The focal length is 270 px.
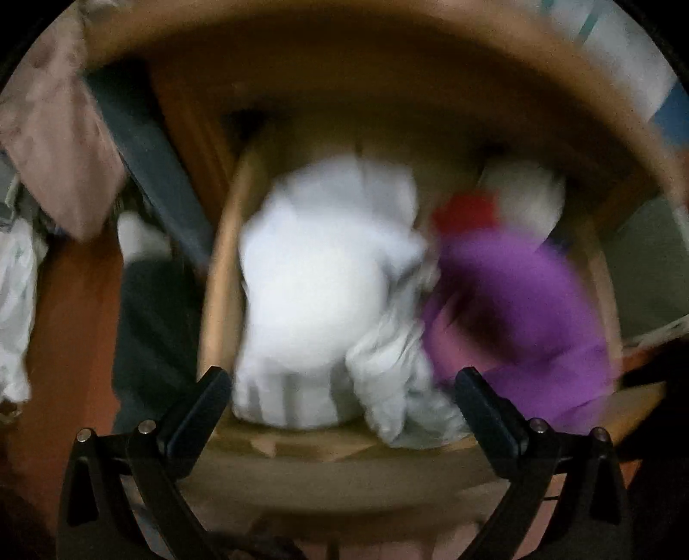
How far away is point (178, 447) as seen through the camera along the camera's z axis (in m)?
0.062

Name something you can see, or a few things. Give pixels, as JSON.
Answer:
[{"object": "purple cloth", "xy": [529, 318]}, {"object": "drawer", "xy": [219, 302]}]

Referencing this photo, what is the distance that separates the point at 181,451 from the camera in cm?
6.3
